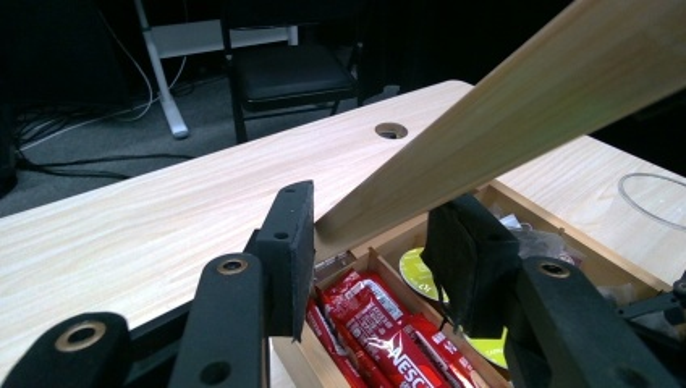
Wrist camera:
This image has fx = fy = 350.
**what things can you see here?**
a black gripper, a wooden box with red packets and yellow-green round items, a light wood table, a black chair and some cables.

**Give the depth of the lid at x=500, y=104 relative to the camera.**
The lid at x=500, y=104 sits about 1.9 inches away.

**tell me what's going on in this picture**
a black two-fingered gripper is over an open wooden box of red packets and other bits on a light wood table, with a flat wooden piece angled above it.

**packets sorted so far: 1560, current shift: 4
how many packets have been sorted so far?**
1560 packets

